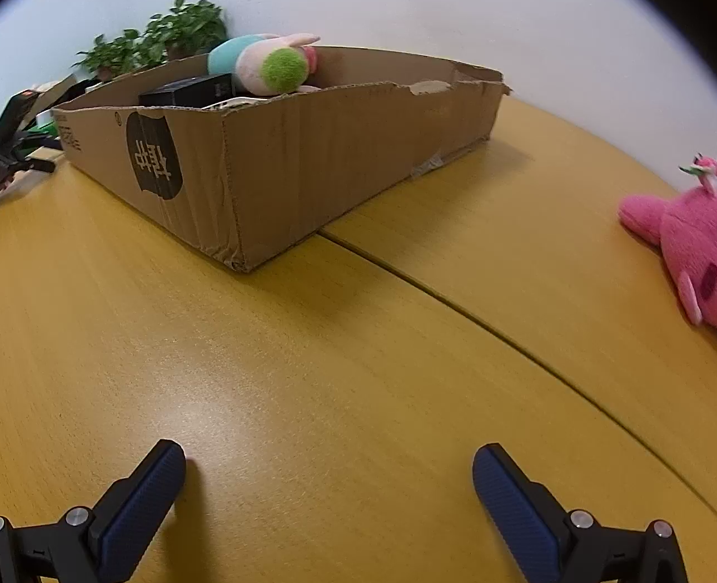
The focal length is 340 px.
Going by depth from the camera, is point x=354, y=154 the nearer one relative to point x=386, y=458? no
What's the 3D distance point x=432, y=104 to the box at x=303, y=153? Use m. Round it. 0.13 meters
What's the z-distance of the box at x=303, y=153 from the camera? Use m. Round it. 0.15 meters
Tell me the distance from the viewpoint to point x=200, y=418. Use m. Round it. 0.11 meters
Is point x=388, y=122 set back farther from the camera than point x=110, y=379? yes
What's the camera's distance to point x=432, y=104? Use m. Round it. 0.22 meters
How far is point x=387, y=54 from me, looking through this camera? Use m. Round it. 0.38 meters
